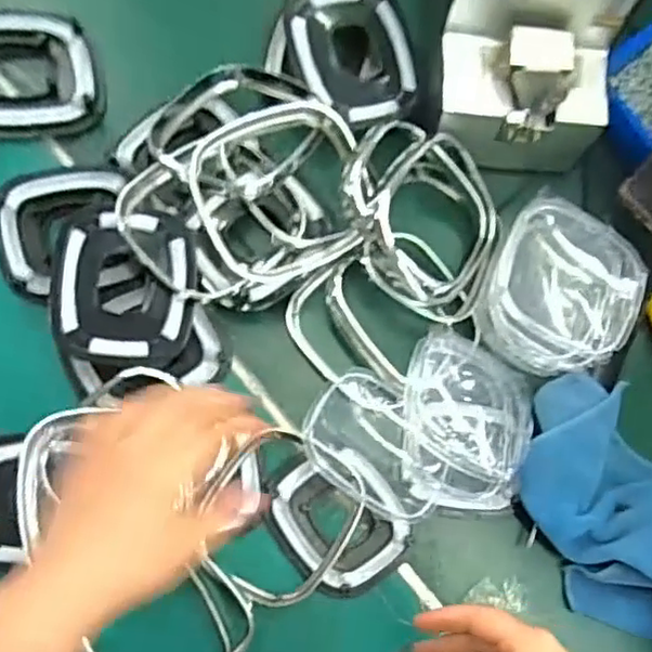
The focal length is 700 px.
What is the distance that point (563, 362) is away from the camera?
0.52 metres

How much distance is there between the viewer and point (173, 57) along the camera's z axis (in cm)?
91.9

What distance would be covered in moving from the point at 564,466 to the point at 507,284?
0.469 feet

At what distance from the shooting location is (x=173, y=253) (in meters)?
0.53

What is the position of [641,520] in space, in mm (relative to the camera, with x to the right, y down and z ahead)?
(233, 143, 470)

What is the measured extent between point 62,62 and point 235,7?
0.39 m

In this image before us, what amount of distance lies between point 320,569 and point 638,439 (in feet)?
1.00

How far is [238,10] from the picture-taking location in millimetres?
943

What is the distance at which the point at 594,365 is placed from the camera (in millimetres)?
515

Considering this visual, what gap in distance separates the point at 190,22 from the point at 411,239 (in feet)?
1.66

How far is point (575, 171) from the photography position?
1.971 feet

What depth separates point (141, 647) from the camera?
480mm

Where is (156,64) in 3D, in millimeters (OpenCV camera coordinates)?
(-180, -277, 907)

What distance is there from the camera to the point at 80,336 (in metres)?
0.53

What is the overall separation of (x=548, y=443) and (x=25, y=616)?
0.36 metres

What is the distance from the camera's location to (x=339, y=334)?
22.19 inches

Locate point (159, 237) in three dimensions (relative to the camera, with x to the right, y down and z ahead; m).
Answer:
(-0.110, -0.053, 0.531)

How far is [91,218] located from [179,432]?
21.4 centimetres
